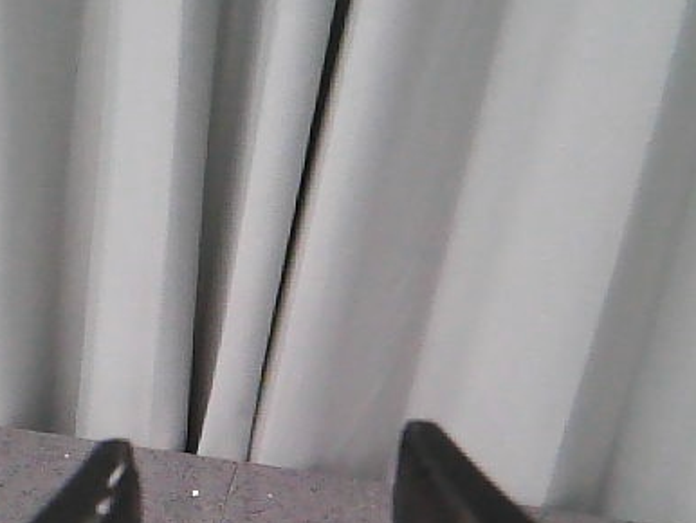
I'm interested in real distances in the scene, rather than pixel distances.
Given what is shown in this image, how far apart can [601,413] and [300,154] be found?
31.0 cm

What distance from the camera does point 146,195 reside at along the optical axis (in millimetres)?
631

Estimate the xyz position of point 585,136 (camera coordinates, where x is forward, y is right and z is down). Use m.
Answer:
(0.629, 0.161, -0.086)

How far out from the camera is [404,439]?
11.0 centimetres

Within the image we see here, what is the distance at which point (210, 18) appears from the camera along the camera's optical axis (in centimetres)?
60.1

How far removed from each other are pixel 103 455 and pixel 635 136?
56.7cm

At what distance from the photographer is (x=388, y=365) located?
0.719 metres

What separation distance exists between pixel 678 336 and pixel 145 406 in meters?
0.415

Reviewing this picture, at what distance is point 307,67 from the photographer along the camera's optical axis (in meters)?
0.606

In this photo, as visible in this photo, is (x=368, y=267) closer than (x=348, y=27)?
No

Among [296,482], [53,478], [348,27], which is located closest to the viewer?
[348,27]

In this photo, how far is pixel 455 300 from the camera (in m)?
0.706

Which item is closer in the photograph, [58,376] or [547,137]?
[547,137]

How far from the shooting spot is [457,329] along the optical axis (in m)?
0.710

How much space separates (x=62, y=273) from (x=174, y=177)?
146mm

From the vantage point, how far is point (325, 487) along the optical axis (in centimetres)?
69.5

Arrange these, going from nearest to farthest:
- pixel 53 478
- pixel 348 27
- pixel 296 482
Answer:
1. pixel 348 27
2. pixel 53 478
3. pixel 296 482

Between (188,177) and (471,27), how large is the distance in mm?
224

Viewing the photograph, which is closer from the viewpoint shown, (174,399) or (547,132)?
(547,132)

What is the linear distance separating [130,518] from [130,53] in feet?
1.820

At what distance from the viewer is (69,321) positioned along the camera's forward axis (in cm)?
70.7

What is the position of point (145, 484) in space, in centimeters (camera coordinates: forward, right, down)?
(66.3, -15.3, 16.9)

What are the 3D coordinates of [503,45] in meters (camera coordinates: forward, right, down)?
(0.638, 0.108, -0.151)
